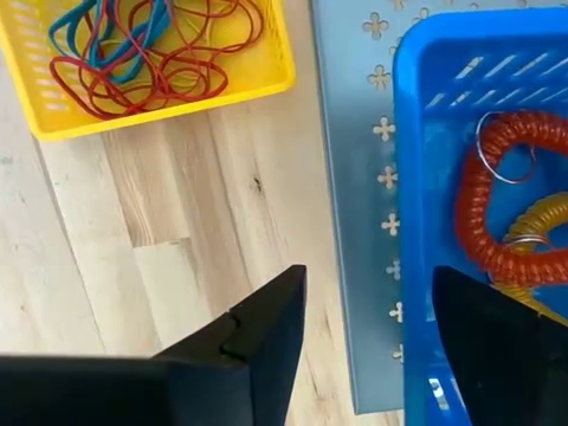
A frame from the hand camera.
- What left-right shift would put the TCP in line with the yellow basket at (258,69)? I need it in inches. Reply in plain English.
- The TCP must translate sideways to align with the yellow basket at (258,69), by 2.5in to the left.
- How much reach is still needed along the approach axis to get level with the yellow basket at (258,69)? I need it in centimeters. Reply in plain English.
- Looking down the gripper's axis, the fingertips are behind the yellow basket at (258,69) by 18.9cm.
